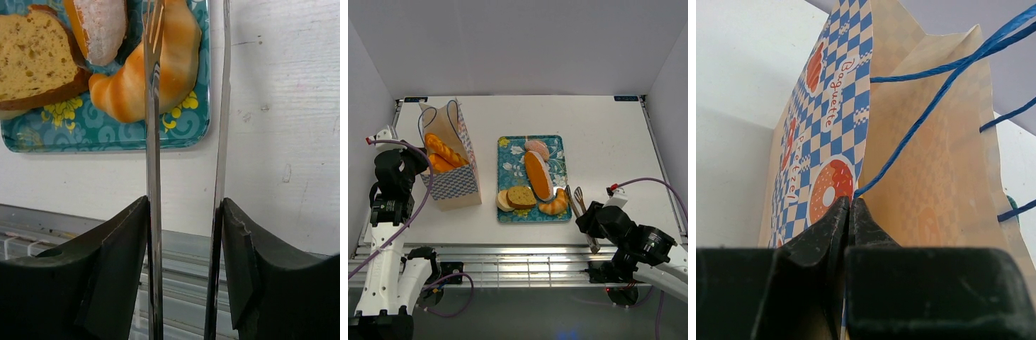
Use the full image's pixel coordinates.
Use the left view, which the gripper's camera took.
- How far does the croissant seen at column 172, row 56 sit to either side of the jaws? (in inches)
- left by 0.5 inches
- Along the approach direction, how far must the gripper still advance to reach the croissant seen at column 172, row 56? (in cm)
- 10.7 centimetres
